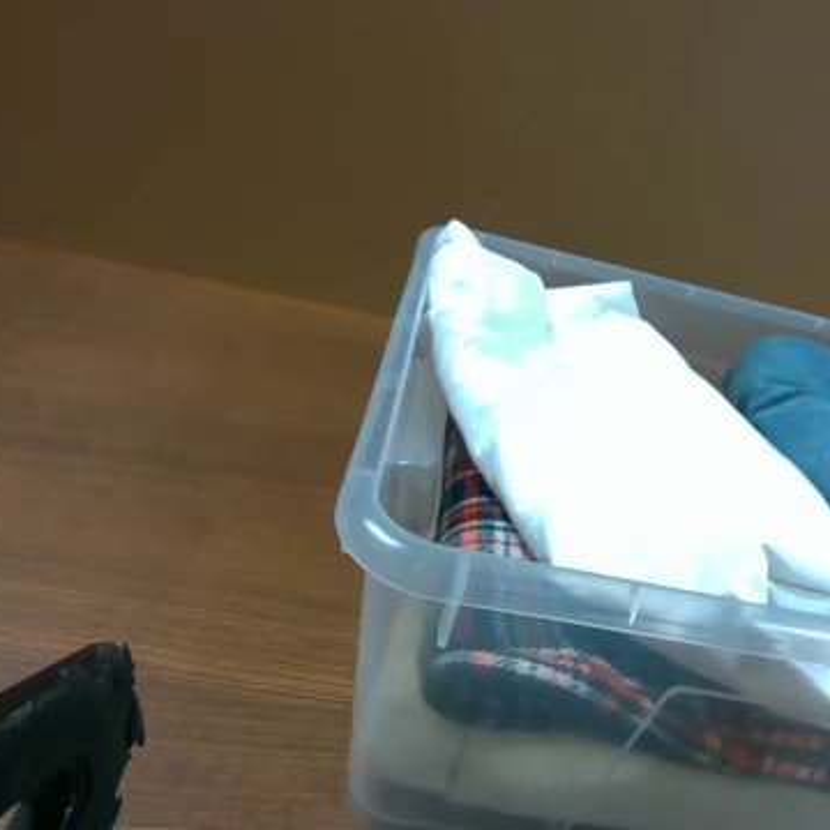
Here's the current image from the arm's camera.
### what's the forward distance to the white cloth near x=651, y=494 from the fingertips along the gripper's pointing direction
about 141 mm

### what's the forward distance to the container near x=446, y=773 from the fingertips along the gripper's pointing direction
about 83 mm

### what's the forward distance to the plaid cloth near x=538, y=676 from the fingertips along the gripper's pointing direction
about 75 mm

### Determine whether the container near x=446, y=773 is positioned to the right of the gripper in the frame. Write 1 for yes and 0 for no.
0

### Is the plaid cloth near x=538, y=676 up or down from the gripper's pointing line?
down

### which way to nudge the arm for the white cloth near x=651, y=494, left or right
right

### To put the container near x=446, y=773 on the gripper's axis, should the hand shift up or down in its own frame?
down

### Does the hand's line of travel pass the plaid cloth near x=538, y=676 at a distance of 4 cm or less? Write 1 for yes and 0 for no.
0

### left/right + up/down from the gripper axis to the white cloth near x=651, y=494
49 mm to the right and 60 mm down

